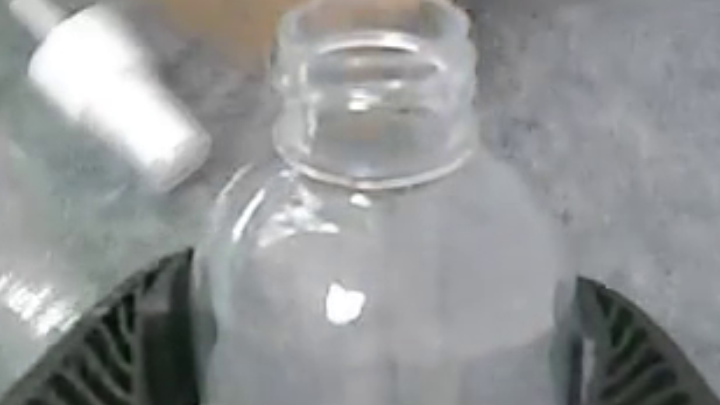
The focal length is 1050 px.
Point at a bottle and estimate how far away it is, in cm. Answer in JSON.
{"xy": [385, 331], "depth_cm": 12.0}
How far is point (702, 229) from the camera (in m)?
0.259
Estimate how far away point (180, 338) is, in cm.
12.3
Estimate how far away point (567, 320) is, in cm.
12.5
